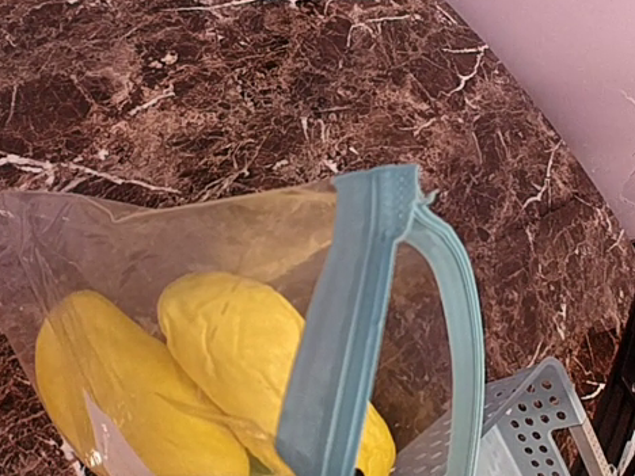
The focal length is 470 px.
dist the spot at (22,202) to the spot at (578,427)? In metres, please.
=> Around 0.421 m.
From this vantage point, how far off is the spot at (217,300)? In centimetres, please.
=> Around 16.5 cm.
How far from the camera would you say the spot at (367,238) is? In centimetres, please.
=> Around 8.1 cm.
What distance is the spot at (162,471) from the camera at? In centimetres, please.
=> Around 15.3 cm.
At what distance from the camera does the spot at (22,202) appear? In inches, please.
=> Around 10.3 in.
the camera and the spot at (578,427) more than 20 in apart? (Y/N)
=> N.
